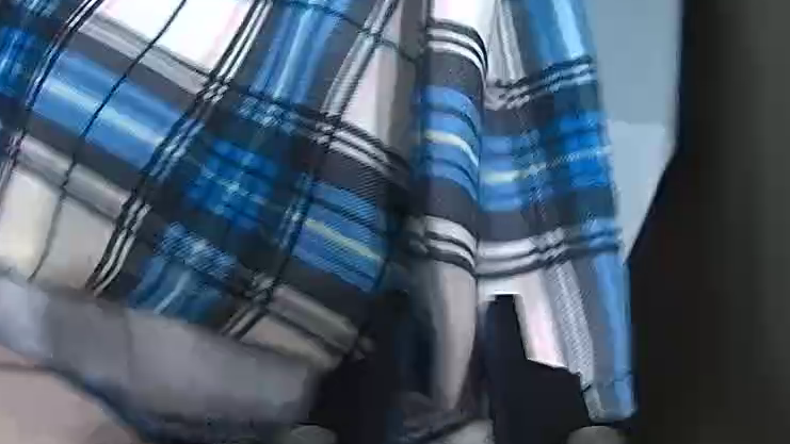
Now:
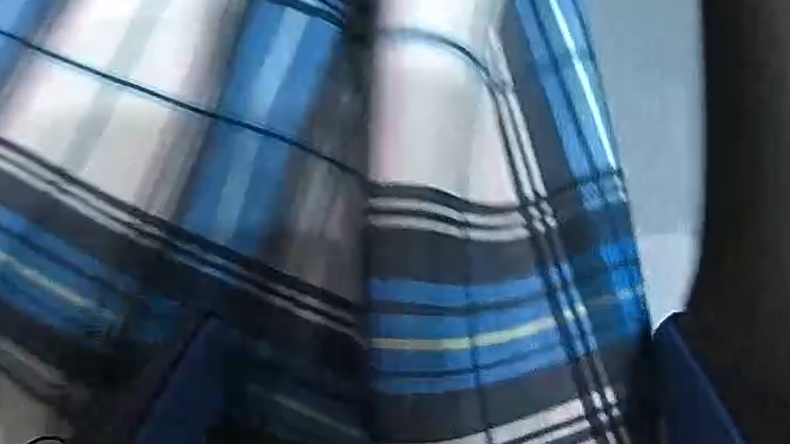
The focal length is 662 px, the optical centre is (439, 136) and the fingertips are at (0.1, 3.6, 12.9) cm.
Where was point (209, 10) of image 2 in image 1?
out of view
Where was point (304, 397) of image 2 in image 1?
[334, 220]
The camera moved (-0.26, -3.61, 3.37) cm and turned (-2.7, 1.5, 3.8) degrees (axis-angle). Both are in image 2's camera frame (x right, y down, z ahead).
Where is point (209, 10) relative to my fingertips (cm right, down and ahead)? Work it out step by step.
In image 1: out of view, so can't triangulate
Depth ~ 14.1 cm
Right of the camera ~ -5.2 cm
Down from the camera ~ -2.9 cm
From the fingertips = (right, down, depth) - fingertips = (-5.2, -2.9, 14.1) - (0.1, 3.6, 12.9) = (-5.3, -6.5, 1.2) cm
Between the fingers? no
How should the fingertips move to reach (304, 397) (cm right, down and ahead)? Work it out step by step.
In image 1: (334, 220)
Lens distortion: too large to triangulate
Depth ~ 11.8 cm
Right of the camera ~ -2.6 cm
Down from the camera ~ 5.0 cm
From the fingertips = (right, down, depth) - fingertips = (-2.6, 5.0, 11.8) - (0.1, 3.6, 12.9) = (-2.7, 1.4, -1.1) cm
Between the fingers? maybe
